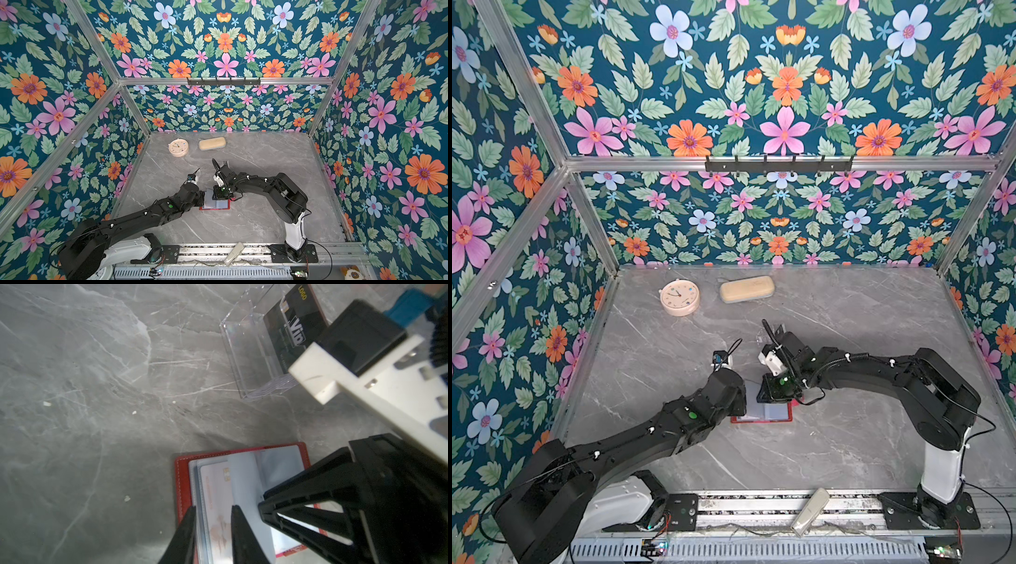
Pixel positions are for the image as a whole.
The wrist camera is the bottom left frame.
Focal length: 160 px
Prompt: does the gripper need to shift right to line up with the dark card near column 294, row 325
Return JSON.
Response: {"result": true}

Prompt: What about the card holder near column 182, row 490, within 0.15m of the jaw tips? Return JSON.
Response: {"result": true}

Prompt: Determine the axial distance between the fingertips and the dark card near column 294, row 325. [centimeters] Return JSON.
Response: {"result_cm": 14.5}

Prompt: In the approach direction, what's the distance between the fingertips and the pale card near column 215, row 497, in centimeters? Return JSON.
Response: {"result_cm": 4.6}

